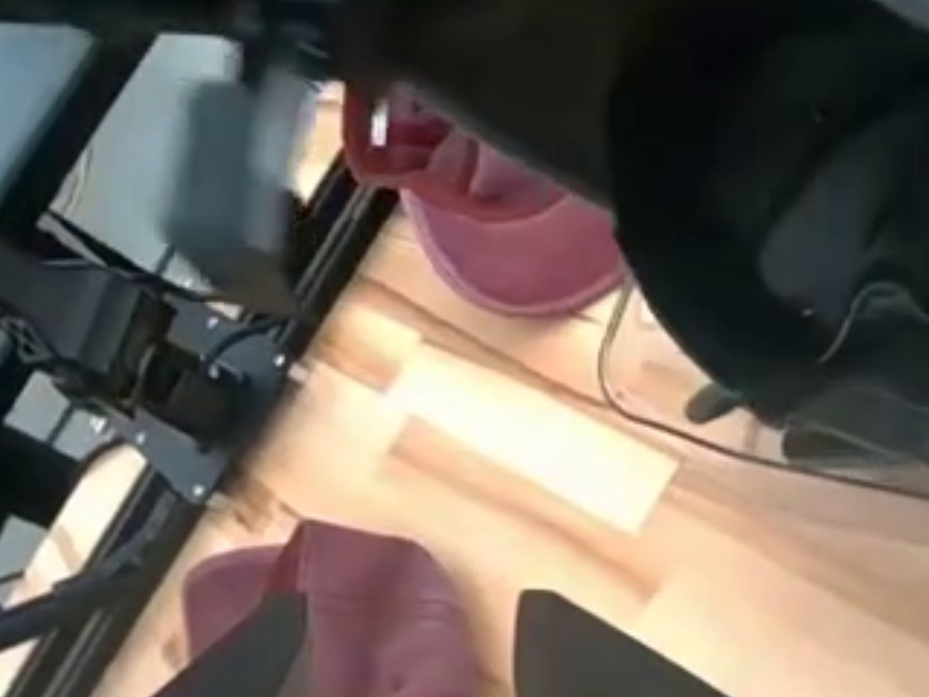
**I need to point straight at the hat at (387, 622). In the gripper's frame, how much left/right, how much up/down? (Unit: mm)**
right: 18 mm / down: 189 mm

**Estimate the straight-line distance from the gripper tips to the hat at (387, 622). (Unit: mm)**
385 mm

